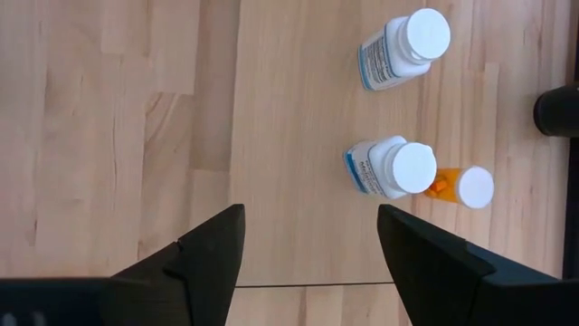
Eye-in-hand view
Q: the move, not forward, that aims the claw at the whitish medicine bottle at 396,53?
A: 7.9 centimetres right and 5.8 centimetres up, then it's aligned.
Q: If the gripper were to line up with the white cap at 475,186, would it shift left or right?
A: Right, no doubt.
Q: What's the along-axis gap between the gripper tips and the white cap at 475,186?
A: Close to 18.8 centimetres.
Q: From where this photo was taken, how far away is the whitish medicine bottle at 396,53?
A: That's 24.1 centimetres.
